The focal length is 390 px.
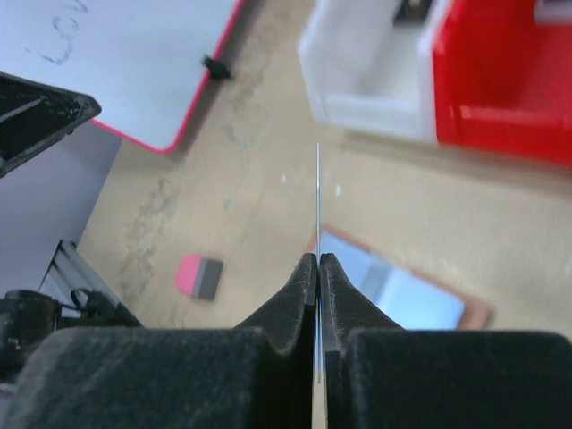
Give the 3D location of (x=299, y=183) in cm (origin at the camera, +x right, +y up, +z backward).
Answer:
(1.4, 3.0, -37.9)

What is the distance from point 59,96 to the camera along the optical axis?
0.269 m

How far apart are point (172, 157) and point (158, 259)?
0.145 metres

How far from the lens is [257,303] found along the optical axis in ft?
1.221

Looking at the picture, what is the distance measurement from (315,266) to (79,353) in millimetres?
94

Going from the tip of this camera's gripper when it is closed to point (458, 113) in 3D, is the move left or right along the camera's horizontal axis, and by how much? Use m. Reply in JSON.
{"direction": "right", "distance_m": 0.097}

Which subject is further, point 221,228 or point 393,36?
point 221,228

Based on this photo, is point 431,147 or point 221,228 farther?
point 221,228

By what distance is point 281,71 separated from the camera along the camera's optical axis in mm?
449

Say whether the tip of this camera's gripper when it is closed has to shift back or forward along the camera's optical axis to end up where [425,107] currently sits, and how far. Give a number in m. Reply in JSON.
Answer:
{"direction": "forward", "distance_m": 0.101}

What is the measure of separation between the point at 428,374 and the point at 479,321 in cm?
23.8

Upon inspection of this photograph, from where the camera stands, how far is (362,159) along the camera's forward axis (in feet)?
1.102

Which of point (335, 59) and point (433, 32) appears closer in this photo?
point (433, 32)

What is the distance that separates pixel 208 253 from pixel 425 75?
0.983ft

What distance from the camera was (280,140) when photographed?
1.363 ft

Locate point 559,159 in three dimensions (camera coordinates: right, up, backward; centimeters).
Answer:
(15.7, 3.2, -20.8)

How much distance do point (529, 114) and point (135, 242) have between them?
503 millimetres

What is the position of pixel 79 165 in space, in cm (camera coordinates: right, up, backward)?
(-35.6, 8.4, -70.5)

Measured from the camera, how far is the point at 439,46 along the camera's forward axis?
22.1 centimetres

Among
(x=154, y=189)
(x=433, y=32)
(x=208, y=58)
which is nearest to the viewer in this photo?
(x=433, y=32)

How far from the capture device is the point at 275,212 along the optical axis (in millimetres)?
390

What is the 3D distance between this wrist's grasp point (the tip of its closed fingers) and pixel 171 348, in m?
0.117

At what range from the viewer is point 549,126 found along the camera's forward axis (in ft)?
0.660

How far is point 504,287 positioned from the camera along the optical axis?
0.233 m

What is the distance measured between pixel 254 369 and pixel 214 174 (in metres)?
0.457

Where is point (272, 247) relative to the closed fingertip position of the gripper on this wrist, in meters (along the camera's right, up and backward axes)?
(-0.025, -0.014, -0.231)

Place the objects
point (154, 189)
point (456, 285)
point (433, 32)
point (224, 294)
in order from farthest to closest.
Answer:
point (154, 189), point (224, 294), point (456, 285), point (433, 32)
